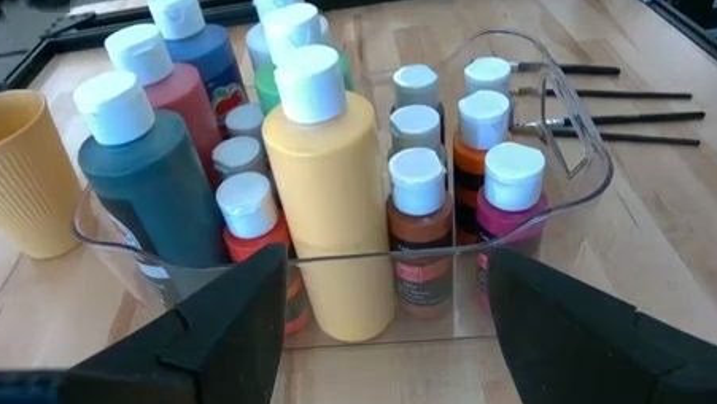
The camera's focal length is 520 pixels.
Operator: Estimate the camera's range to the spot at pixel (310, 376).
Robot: Roughly 286 mm
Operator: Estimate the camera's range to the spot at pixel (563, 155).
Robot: Roughly 395 mm
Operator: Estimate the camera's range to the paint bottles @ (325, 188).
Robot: Roughly 213 mm
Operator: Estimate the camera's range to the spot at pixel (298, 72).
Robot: Roughly 196 mm
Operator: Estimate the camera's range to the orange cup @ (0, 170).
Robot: Roughly 318 mm
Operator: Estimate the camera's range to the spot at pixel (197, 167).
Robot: Roughly 239 mm
